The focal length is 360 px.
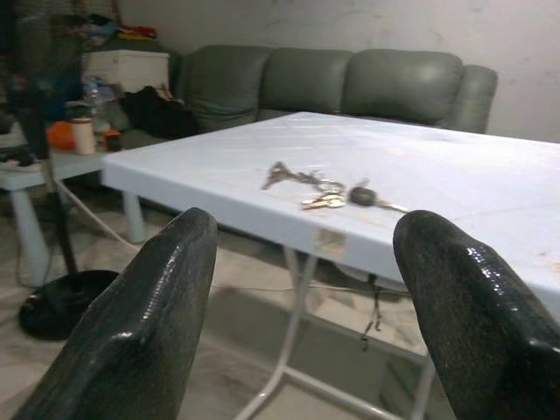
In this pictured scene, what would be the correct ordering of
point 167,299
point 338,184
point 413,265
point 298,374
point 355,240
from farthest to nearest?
point 298,374, point 338,184, point 355,240, point 413,265, point 167,299

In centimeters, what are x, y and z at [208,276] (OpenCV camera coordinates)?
(-1.9, 1.9, 9.4)

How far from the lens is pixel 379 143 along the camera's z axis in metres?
0.741

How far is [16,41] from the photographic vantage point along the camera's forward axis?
85.1 centimetres

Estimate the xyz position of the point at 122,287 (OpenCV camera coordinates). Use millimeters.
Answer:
(-28, 15, 63)

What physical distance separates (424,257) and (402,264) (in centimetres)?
1.6

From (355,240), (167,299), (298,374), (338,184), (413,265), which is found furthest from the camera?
(298,374)

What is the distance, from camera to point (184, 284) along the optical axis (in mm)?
70

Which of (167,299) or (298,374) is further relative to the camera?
(298,374)

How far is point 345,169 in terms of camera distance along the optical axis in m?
0.541

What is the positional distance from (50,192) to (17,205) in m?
0.226

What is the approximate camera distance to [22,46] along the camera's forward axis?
876mm

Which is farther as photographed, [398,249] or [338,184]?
[338,184]

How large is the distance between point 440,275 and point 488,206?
0.427 metres

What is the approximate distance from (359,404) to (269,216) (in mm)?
605

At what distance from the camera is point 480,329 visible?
0.063 m

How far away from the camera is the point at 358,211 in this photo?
0.401m

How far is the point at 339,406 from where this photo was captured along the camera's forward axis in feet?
3.014

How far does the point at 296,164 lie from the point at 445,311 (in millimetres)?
483

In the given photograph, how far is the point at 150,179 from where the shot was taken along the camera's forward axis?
486mm

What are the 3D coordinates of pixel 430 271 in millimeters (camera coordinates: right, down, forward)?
(35, 15, 81)

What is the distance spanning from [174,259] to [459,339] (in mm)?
58

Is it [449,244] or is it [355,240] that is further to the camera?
[355,240]
